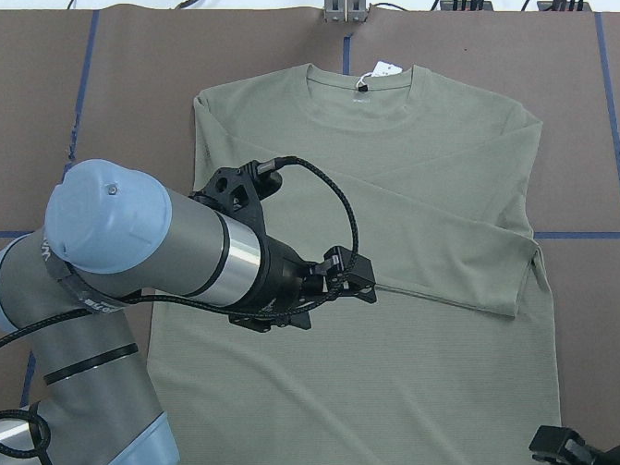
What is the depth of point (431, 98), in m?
0.98
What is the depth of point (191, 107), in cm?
96.9
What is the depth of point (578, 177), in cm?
93.8
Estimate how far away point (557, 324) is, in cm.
85.5
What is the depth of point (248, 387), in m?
0.82
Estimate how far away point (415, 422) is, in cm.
80.2
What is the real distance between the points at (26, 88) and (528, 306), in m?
0.81
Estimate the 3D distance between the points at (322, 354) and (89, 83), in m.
0.56
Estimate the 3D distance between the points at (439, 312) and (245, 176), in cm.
36.5
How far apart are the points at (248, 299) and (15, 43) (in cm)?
76.7
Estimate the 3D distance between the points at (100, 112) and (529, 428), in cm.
76.5
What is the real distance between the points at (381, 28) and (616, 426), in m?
0.70
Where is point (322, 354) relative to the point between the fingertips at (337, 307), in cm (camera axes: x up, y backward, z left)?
-6.0, -13.4, 2.4
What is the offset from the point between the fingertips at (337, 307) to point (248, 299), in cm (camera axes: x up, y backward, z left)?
0.5, 14.9, 7.1
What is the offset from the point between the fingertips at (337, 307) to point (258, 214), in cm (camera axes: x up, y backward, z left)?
8.1, 13.6, 6.5
